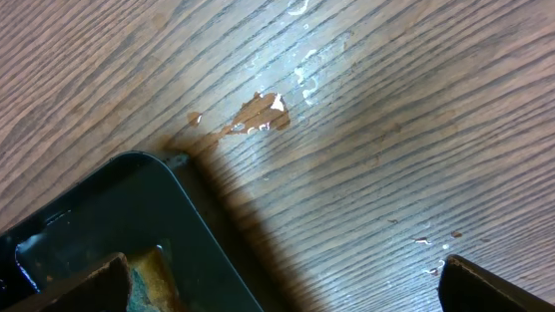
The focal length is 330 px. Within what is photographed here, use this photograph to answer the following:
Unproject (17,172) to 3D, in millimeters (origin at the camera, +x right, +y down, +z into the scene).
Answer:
(-197, 13, 247)

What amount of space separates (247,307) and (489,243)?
17.0 centimetres

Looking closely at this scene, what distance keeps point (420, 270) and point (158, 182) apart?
188 millimetres

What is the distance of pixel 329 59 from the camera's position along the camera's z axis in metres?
0.193

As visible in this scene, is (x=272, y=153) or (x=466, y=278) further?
(x=272, y=153)

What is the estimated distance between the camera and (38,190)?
0.813 ft

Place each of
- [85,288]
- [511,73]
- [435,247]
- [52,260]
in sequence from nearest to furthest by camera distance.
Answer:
1. [85,288]
2. [511,73]
3. [435,247]
4. [52,260]

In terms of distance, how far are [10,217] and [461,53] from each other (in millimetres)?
343

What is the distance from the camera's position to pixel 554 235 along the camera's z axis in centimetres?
19.6

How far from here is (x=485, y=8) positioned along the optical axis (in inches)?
6.87

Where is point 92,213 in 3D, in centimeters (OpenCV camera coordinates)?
(-13.6, 4.2, 23.9)

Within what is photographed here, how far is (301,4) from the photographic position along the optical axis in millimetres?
189

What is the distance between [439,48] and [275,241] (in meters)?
0.161

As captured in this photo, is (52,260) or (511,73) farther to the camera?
(52,260)

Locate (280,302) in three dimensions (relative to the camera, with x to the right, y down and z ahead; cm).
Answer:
(0.3, 10.3, 22.7)

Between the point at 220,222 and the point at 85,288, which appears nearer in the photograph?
the point at 85,288

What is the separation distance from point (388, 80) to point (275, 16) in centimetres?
7.8

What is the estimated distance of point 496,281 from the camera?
73 millimetres

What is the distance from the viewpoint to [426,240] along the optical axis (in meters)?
0.209

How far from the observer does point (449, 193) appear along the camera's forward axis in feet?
0.657

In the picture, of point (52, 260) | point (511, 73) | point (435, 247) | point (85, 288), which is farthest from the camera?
point (52, 260)

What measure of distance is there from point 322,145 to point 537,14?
13.7 cm

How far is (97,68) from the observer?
218mm
